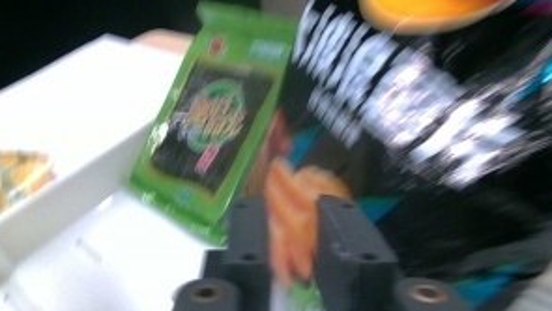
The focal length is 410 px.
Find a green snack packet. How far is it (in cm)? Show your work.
Position in the image: (193, 162)
Edge pixels: (173, 216), (250, 10)
Size in pixels = sqrt((250 - 173)**2 + (216 - 10)**2) = 220 px
True size ~ 15.4 cm
Distance from the camera = focal length * true size / size in pixels = 410 * 15.4 / 220 = 28.7 cm
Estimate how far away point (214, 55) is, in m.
0.30
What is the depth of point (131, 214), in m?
0.30
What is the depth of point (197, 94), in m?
0.30
